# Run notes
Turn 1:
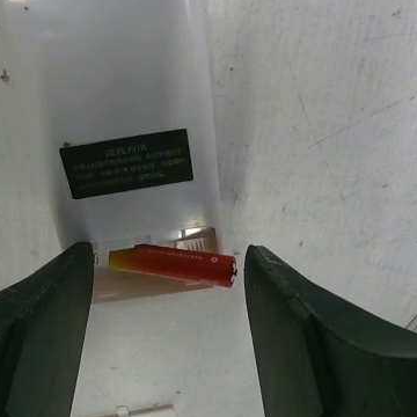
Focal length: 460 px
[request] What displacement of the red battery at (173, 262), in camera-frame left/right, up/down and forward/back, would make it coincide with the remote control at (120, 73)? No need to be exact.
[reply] left by 1 centimeter; up by 5 centimeters; back by 2 centimeters
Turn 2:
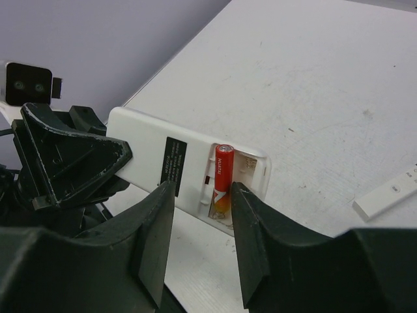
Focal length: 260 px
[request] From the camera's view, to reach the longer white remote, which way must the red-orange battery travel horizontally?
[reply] right
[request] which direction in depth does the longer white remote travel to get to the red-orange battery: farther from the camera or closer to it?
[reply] closer
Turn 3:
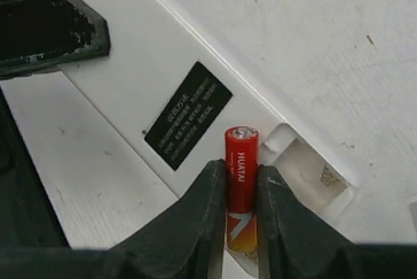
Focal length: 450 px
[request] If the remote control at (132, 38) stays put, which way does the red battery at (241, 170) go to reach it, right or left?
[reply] left
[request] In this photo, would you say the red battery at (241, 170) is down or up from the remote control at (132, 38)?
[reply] down
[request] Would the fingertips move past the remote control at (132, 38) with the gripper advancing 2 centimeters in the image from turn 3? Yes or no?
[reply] no
